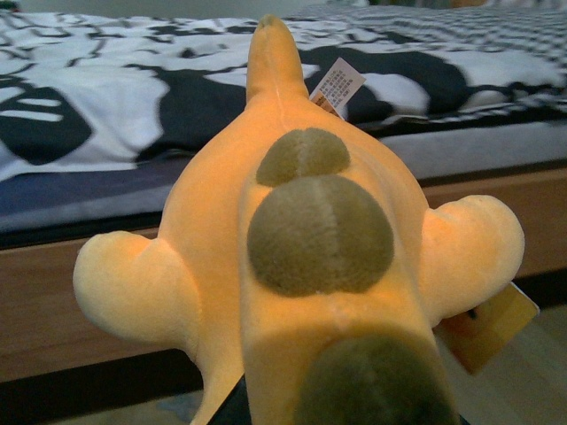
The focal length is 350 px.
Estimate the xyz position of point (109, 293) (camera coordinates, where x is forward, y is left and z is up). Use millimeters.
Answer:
(118, 59, -26)

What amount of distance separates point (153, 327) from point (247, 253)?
69 mm

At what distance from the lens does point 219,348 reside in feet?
0.36

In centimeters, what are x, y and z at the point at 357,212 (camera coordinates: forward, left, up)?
(6.2, -1.3, 0.1)

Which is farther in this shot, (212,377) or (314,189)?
(212,377)

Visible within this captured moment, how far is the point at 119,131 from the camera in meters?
0.27

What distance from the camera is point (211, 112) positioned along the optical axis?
11.15 inches

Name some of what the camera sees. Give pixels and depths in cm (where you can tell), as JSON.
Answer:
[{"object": "toy", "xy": [310, 230], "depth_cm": 5.9}, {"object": "bed", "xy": [81, 310]}]

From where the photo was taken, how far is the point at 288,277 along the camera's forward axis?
60 millimetres

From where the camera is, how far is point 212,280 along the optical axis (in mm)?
116

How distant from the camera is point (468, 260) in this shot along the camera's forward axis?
130mm

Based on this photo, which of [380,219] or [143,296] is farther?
[143,296]

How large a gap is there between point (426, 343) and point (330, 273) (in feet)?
0.07

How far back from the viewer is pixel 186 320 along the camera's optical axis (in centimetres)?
11.7

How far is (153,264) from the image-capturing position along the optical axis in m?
0.12

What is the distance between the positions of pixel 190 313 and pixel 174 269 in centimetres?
1.6

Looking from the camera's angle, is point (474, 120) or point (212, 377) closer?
point (212, 377)
